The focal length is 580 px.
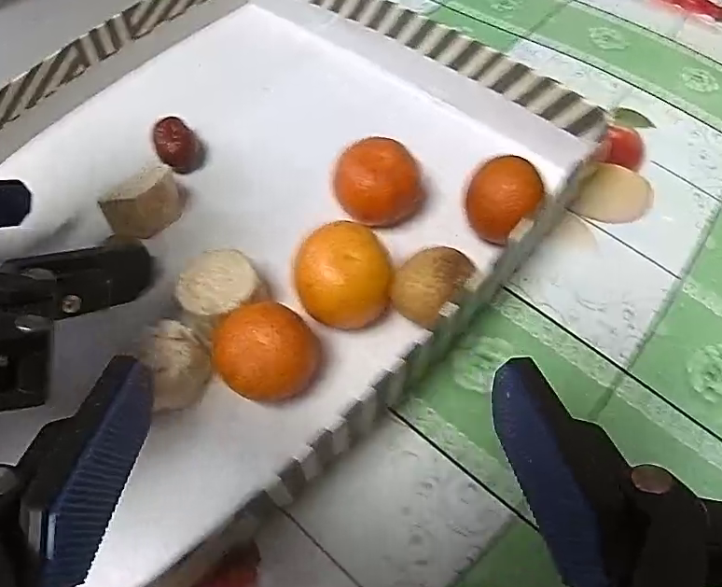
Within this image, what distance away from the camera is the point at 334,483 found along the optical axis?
16.8 centimetres

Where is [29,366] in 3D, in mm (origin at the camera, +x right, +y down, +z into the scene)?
(-68, 17, 105)

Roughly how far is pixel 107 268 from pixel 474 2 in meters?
0.272

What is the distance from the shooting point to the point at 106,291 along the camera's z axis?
0.149 m

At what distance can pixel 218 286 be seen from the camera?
0.184 metres

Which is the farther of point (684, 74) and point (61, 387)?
point (684, 74)

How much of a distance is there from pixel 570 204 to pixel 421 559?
144 millimetres

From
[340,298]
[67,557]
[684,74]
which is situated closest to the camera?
[67,557]

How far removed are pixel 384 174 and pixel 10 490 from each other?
157 millimetres

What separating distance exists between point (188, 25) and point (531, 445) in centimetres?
28.3

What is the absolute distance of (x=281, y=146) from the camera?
24.0cm

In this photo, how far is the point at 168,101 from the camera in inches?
10.25

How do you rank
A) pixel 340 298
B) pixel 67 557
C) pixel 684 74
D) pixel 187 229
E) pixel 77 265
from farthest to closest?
pixel 684 74
pixel 187 229
pixel 340 298
pixel 77 265
pixel 67 557

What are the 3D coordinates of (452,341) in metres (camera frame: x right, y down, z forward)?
(0.030, 0.016, 0.186)

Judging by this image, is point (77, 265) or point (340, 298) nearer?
point (77, 265)

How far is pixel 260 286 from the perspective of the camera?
0.616 feet

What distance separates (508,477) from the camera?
164 mm

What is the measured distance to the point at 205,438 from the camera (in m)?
0.174

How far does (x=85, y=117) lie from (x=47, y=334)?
195 millimetres

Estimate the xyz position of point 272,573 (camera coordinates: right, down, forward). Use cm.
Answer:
(-2.4, 8.3, 15.3)

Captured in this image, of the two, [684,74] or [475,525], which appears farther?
[684,74]

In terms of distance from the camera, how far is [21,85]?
0.744ft

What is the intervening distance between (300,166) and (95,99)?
127mm
